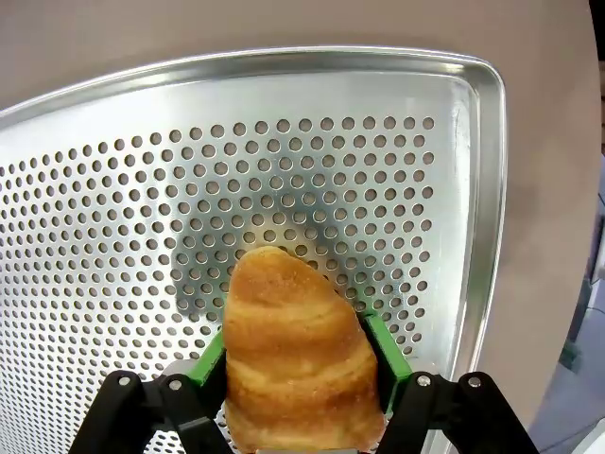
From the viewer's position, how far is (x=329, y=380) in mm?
99

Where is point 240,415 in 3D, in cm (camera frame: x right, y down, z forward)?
(-2.1, 6.1, 10.3)

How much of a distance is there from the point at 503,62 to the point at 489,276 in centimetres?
9.6

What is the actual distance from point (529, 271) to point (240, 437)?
15.5 centimetres

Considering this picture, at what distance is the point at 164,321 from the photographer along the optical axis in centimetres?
14.2

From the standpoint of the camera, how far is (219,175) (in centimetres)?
12.6

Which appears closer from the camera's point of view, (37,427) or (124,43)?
(124,43)

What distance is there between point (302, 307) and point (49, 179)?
0.12 metres

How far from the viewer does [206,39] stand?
0.365ft

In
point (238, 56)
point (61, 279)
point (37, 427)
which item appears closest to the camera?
point (238, 56)

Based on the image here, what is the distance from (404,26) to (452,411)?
138 mm

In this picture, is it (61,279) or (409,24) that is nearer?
(409,24)

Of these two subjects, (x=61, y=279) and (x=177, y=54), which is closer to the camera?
(x=177, y=54)

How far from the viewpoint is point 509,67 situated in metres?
0.12

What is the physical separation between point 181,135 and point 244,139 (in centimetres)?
2.4

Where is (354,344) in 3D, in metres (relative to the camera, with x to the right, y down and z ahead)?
(0.017, 0.037, 0.109)

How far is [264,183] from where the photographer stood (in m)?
0.13

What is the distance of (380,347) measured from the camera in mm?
113

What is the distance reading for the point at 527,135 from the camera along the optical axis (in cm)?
12.9

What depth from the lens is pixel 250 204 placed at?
5.16 inches

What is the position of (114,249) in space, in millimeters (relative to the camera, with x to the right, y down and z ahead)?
(-80, 7, 131)

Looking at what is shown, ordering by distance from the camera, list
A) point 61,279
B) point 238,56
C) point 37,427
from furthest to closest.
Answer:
point 37,427
point 61,279
point 238,56

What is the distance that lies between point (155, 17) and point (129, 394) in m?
0.13
